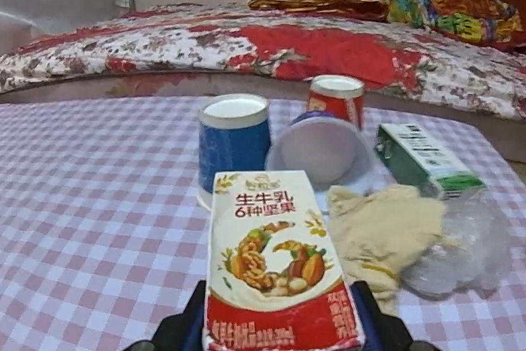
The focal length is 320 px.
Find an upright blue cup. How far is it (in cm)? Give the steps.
Position in the image: (231, 144)
Edges: (198, 151), (268, 151)
Span in pixels = 268 - 198 = 70 px
Physical span: about 5.4 cm
Depth = focal length * physical span / span in pixels = 320 * 5.4 / 70 = 24.7 cm
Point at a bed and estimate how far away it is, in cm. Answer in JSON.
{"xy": [289, 49], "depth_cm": 48.1}
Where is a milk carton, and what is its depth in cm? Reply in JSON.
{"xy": [277, 263], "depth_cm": 11.8}
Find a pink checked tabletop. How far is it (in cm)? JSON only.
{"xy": [29, 217], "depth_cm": 24.1}
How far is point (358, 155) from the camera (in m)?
0.24
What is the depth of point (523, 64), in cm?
83.4
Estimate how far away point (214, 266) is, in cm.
11.6
